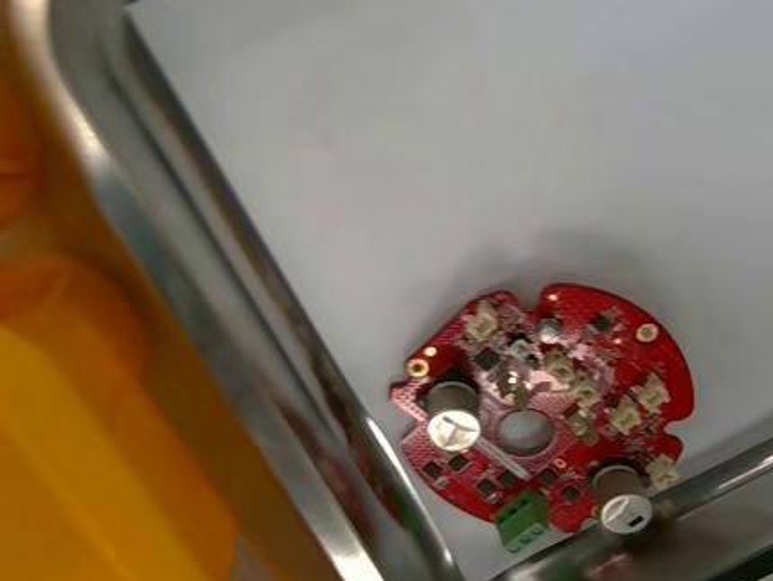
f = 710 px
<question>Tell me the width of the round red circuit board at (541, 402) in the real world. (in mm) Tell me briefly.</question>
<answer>Close to 90 mm.</answer>
